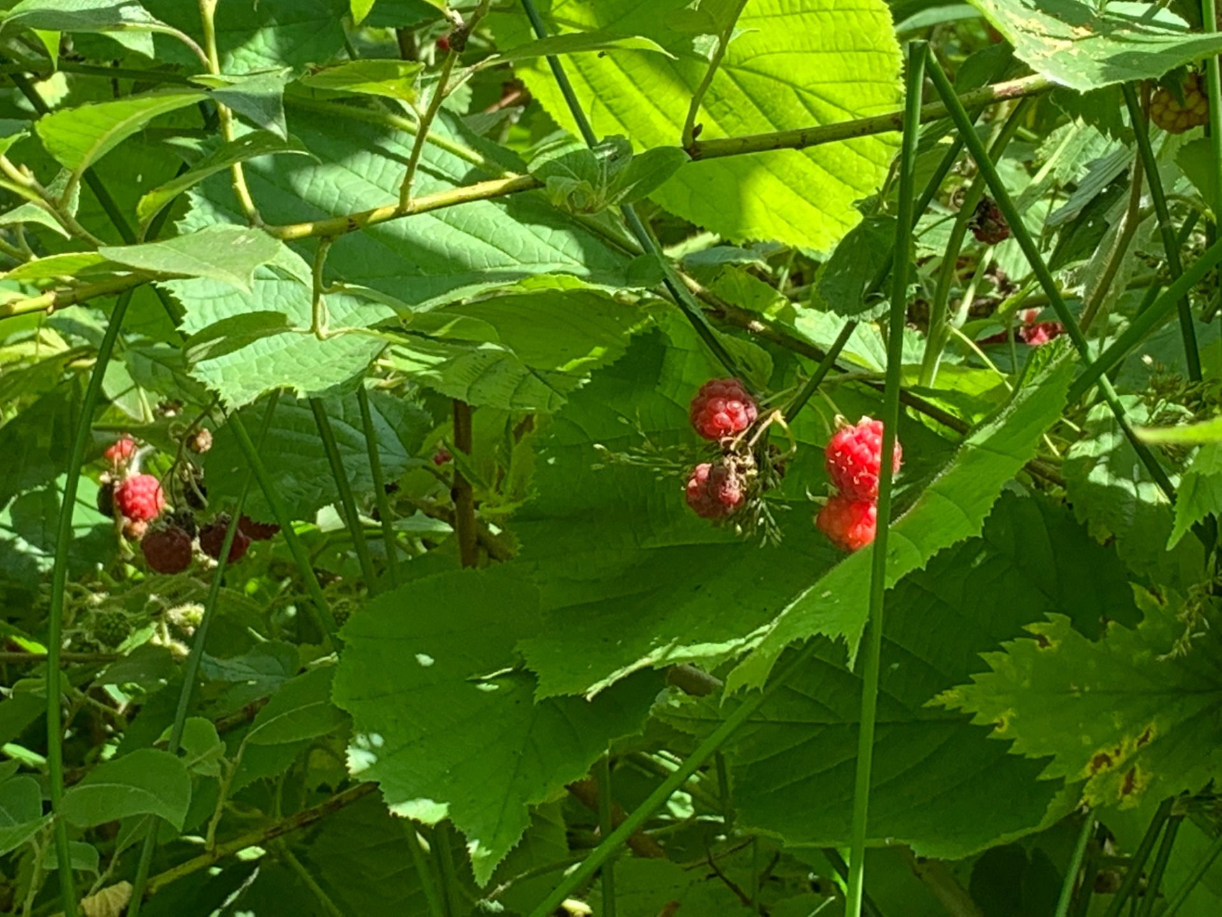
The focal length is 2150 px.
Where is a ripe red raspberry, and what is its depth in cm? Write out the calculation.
Position in the image: (859, 458)
Edges: (852, 499), (867, 417)
Span in pixels = sqrt((867 - 852)**2 + (499 - 417)**2) = 83 px
True span ~ 1.7 cm
Distance from the camera = focal length * true span / span in pixels = 2150 * 1.7 / 83 = 44.0 cm
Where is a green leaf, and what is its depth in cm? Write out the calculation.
Position in the image: (916, 670)
Edges: (779, 835), (1091, 542)
Span in pixels = sqrt((1091 - 779)**2 + (835 - 542)**2) = 428 px
True span ~ 9.9 cm
Distance from the camera = focal length * true span / span in pixels = 2150 * 9.9 / 428 = 49.7 cm
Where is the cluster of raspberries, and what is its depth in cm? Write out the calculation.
Position in the image: (168, 526)
Edges: (103, 482), (240, 558)
Span in pixels = sqrt((240 - 103)**2 + (558 - 482)**2) = 157 px
True span ~ 4.6 cm
Distance from the camera = focal length * true span / span in pixels = 2150 * 4.6 / 157 = 63.0 cm
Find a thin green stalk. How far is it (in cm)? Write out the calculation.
Position in the image: (1046, 273)
Edges: (932, 60), (1171, 500)
Span in pixels = sqrt((1171 - 932)**2 + (500 - 60)**2) = 501 px
True span ~ 9.8 cm
Distance from the camera = focal length * true span / span in pixels = 2150 * 9.8 / 501 = 42.1 cm
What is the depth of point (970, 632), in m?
0.495
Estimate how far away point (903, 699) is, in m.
0.497
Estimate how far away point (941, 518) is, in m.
0.416
